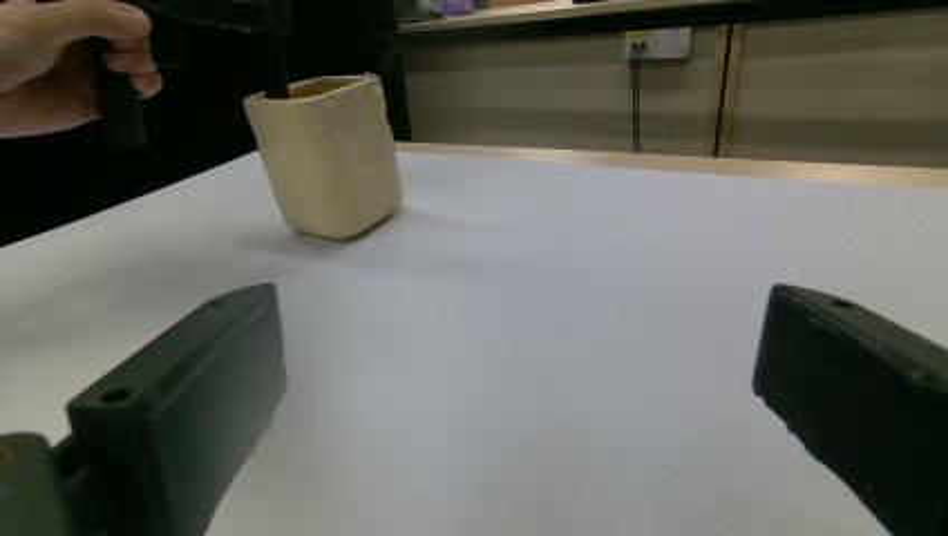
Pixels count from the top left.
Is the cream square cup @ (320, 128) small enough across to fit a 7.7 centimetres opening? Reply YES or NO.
NO

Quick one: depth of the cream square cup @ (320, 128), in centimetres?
The depth is 32.7 centimetres.

